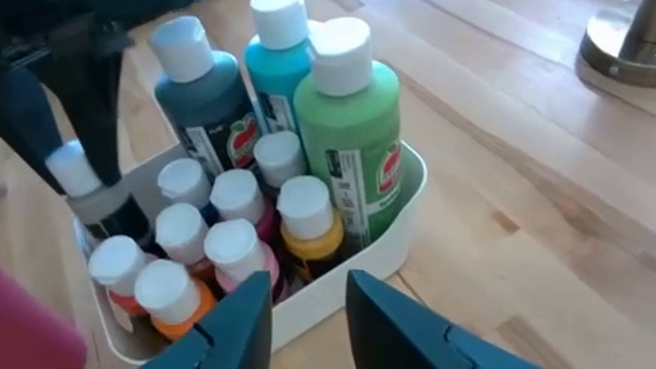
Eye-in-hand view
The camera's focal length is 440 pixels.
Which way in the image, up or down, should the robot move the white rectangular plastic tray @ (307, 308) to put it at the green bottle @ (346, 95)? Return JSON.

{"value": "up"}

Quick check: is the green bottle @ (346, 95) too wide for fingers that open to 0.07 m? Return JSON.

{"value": false}

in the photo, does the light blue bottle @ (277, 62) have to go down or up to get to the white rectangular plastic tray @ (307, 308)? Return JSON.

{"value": "down"}

